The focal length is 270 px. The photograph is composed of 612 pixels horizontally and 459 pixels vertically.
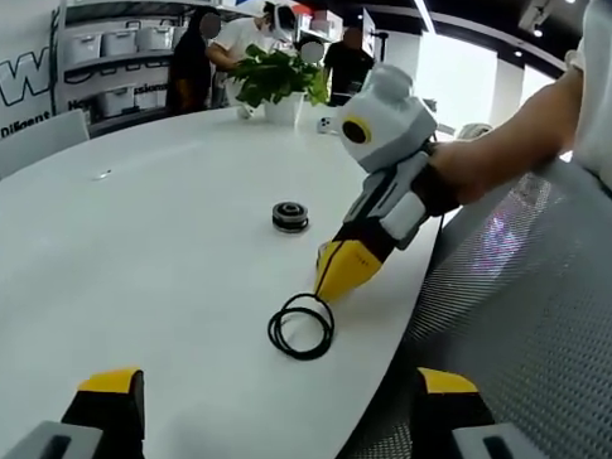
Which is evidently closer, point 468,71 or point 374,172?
point 374,172

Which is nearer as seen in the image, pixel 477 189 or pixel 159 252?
pixel 477 189

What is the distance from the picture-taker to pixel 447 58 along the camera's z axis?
13.136 feet

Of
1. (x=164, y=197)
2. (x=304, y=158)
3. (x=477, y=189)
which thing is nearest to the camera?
(x=477, y=189)

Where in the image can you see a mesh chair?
(544, 325)

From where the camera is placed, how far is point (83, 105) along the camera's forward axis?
5.276 ft

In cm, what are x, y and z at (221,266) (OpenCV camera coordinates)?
(-7.9, 3.4, 23.9)

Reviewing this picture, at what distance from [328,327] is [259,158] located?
426mm

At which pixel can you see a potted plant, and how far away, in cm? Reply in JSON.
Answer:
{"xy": [280, 72], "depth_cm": 77.8}

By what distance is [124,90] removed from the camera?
65.43 inches

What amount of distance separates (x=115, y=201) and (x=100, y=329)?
0.256 meters

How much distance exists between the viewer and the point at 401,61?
4489 mm

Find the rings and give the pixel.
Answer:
[303, 325]

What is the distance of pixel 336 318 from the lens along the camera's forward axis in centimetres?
20.3

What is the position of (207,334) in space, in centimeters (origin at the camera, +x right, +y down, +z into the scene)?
(-7.1, 7.6, 17.2)

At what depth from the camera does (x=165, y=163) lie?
48.3 centimetres

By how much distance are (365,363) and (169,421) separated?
0.449 feet

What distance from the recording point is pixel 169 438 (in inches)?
4.02

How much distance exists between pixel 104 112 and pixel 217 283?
2.443 m

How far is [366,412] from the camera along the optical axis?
0.139 meters
